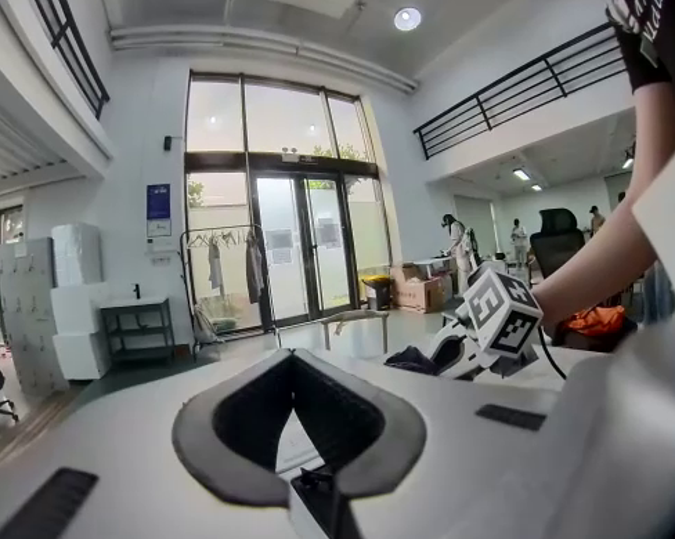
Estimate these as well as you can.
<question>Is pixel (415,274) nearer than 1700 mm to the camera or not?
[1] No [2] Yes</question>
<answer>[1] No</answer>
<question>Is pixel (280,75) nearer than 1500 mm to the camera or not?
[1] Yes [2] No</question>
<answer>[2] No</answer>
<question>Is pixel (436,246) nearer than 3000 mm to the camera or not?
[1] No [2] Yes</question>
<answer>[1] No</answer>
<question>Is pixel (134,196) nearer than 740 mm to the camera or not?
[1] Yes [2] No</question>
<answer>[2] No</answer>
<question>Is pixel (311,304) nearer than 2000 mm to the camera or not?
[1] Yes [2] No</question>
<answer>[2] No</answer>
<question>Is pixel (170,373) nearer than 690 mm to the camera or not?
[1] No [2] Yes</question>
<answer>[1] No</answer>
